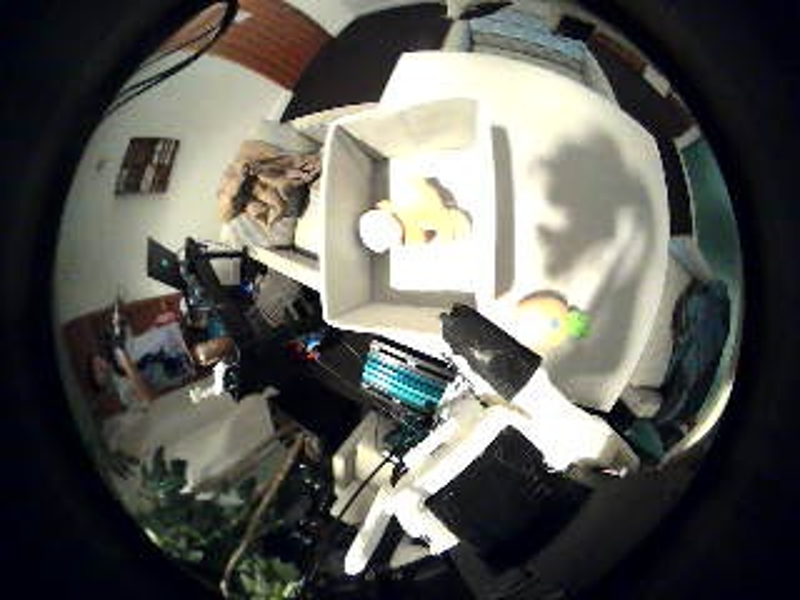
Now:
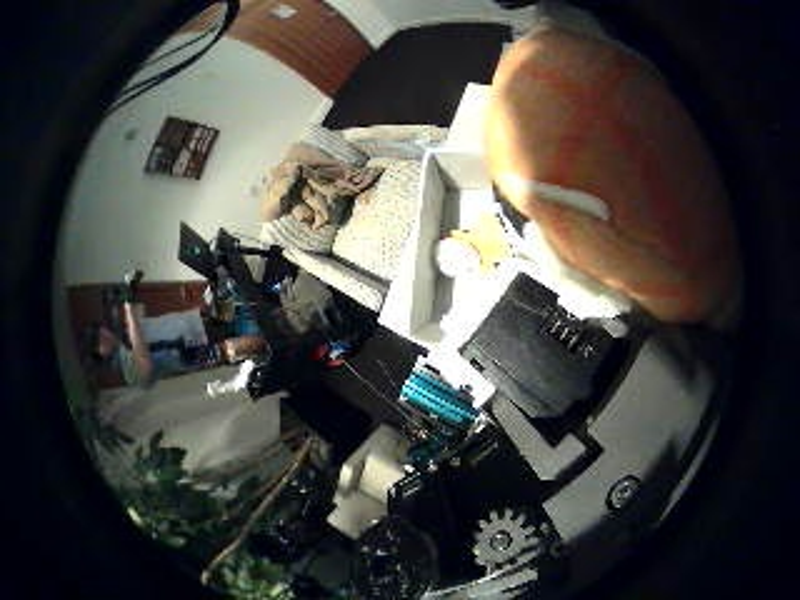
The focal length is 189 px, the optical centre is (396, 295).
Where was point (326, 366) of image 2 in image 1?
[304, 359]
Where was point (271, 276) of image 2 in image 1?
[243, 277]
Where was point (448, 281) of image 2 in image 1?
[383, 257]
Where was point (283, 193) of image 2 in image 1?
[234, 193]
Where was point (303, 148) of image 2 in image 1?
[252, 145]
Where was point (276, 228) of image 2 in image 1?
[235, 229]
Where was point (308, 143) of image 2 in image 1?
[257, 139]
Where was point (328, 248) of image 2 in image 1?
[290, 242]
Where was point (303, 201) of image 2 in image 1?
[255, 197]
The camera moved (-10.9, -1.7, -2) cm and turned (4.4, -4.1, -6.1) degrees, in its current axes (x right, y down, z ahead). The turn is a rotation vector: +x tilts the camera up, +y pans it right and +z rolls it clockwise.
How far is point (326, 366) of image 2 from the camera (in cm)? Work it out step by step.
In image 1: (304, 359)
Lens distortion: too large to triangulate
Estimated depth ≈ 119.4 cm
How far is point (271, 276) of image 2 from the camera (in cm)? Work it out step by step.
In image 1: (243, 277)
Lens distortion: too large to triangulate
Estimated depth ≈ 203.3 cm
